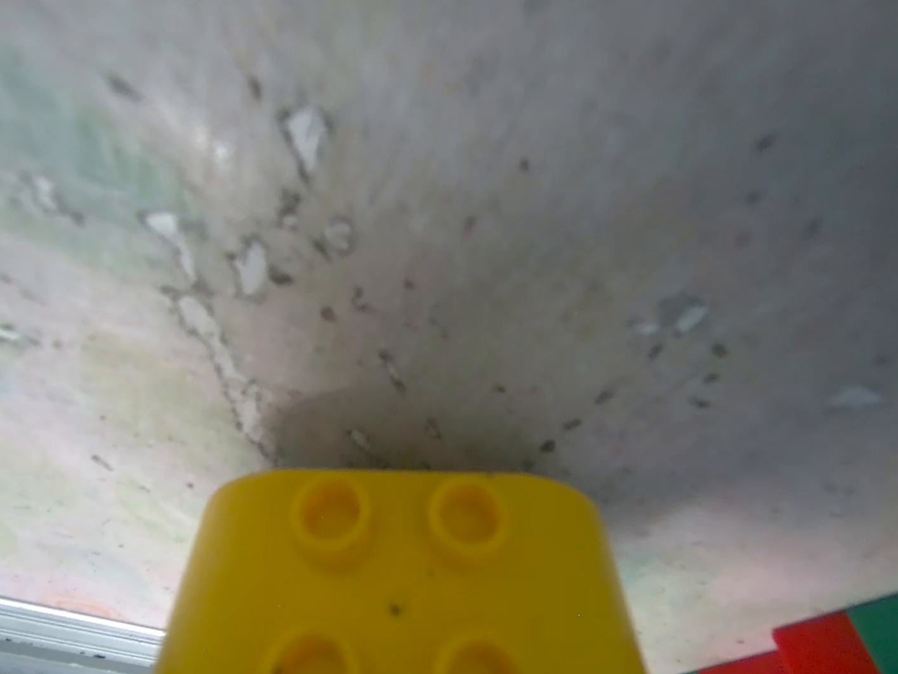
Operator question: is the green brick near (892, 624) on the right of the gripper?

yes

